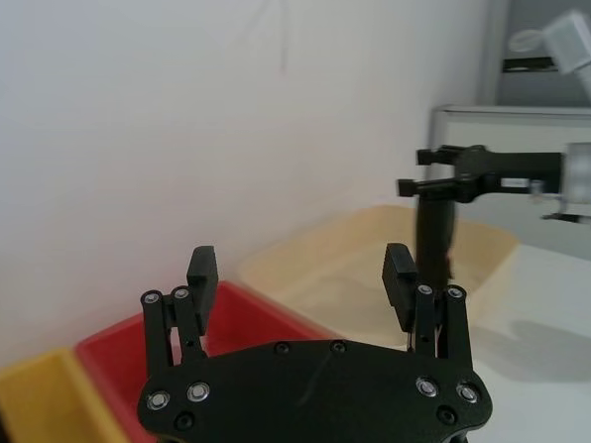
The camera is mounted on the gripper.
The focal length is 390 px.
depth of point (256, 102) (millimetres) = 501
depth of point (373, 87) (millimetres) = 639
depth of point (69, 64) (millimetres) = 351
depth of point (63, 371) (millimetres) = 370
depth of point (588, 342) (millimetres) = 492
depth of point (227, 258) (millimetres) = 542
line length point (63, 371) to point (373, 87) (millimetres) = 573
